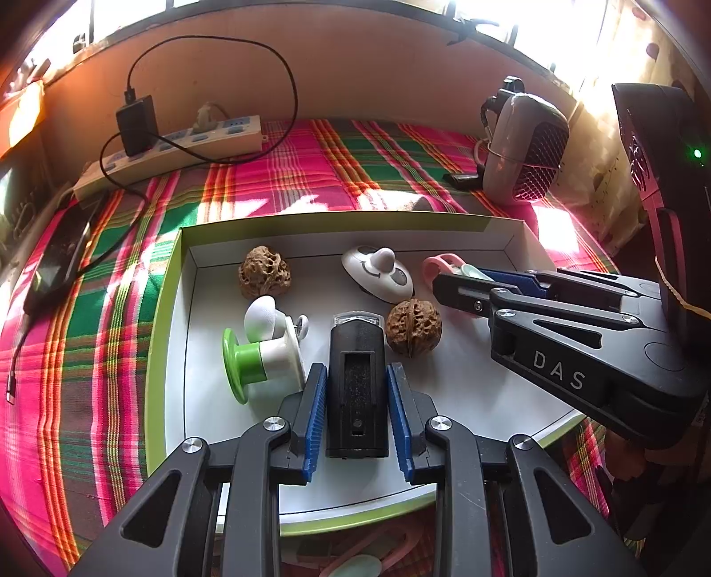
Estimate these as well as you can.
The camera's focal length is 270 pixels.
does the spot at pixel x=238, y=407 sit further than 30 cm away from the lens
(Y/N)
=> N
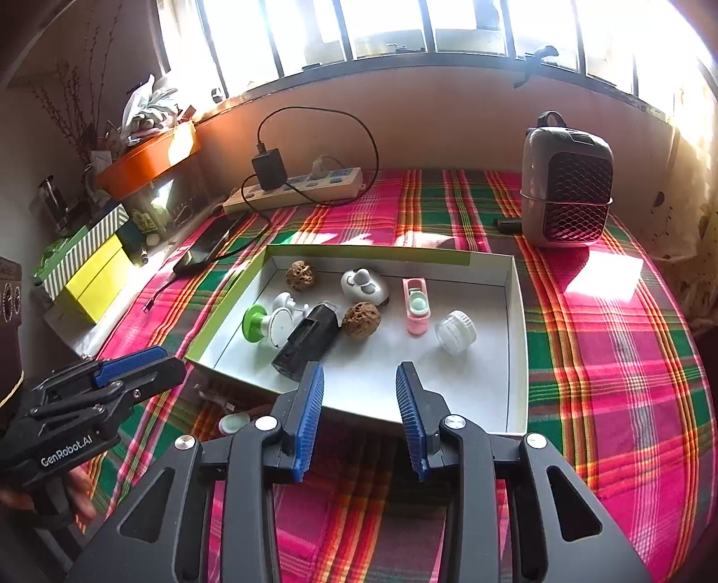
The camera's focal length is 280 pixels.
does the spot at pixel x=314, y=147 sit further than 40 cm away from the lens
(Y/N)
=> Y
